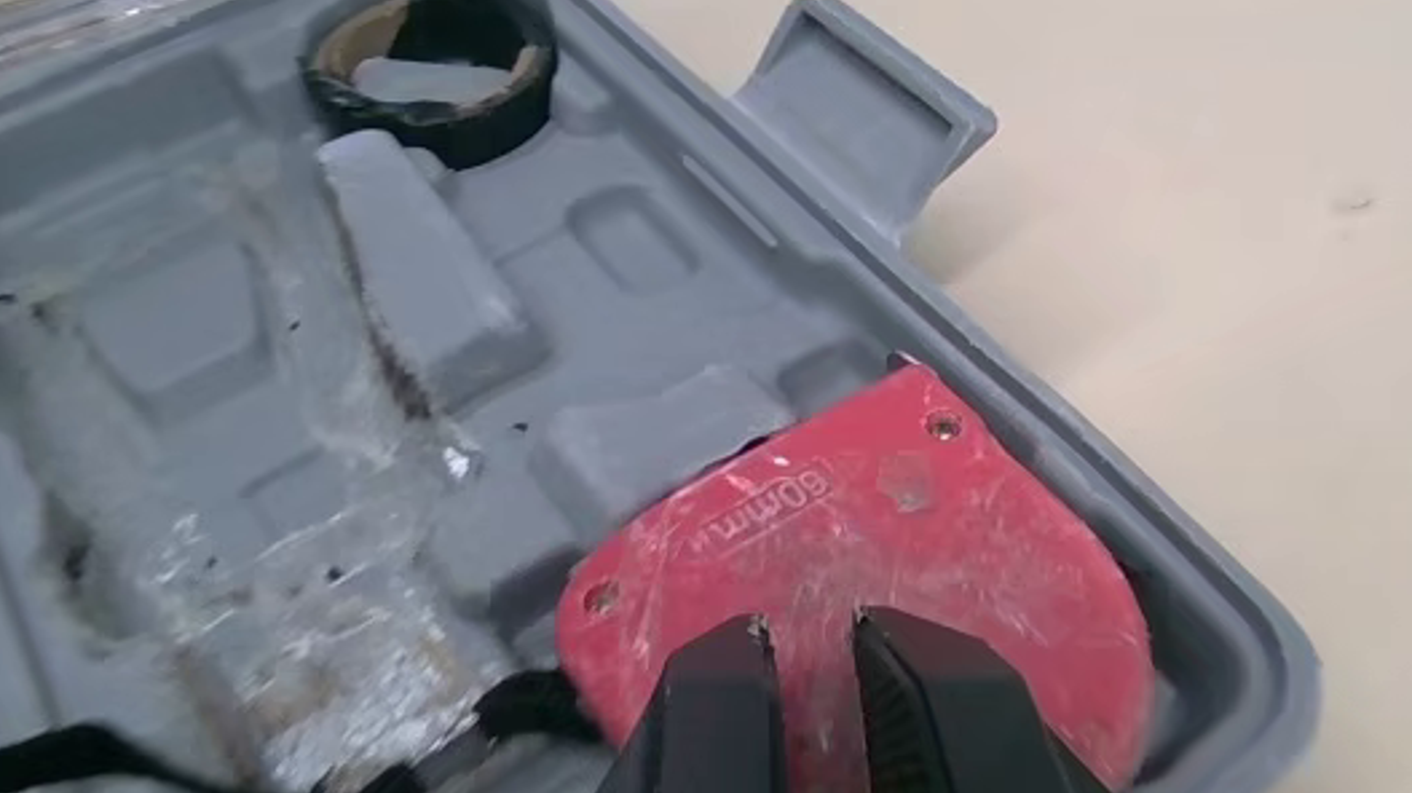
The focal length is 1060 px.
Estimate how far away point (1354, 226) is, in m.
0.167
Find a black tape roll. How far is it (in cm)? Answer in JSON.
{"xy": [480, 25], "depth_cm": 19.1}
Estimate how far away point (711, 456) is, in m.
0.134
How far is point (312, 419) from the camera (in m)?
0.153
